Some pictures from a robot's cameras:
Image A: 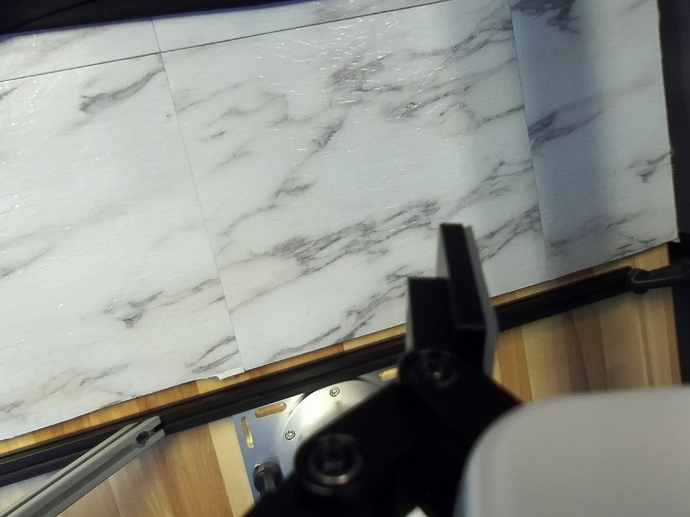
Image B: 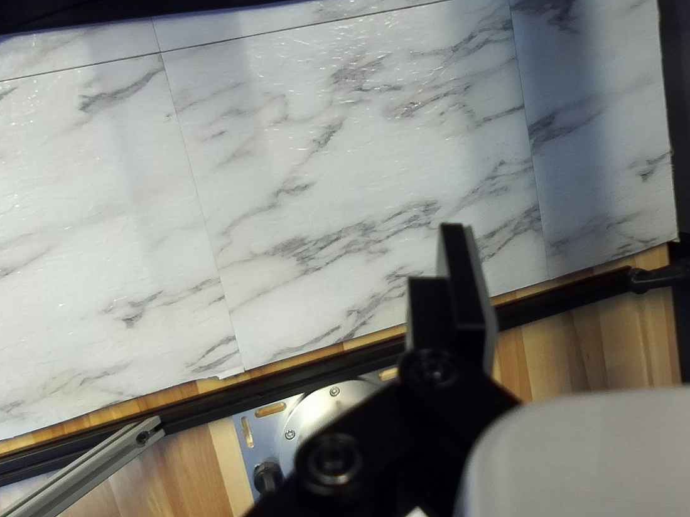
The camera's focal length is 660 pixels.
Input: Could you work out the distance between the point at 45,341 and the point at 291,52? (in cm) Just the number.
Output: 30.8
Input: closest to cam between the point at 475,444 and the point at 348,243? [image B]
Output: point at 475,444
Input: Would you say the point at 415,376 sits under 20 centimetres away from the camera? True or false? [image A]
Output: True
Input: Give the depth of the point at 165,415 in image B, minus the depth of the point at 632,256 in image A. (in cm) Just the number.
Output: -9.5
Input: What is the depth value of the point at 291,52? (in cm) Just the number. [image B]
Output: 54.5
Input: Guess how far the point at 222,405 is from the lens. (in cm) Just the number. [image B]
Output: 58.2
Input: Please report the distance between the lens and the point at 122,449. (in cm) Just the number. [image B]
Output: 53.6
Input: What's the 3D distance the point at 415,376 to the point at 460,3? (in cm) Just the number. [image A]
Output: 53.2
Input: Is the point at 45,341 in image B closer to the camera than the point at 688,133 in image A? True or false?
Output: True
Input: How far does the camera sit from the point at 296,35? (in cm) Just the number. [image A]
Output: 54.3
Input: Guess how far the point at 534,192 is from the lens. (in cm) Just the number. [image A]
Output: 62.3
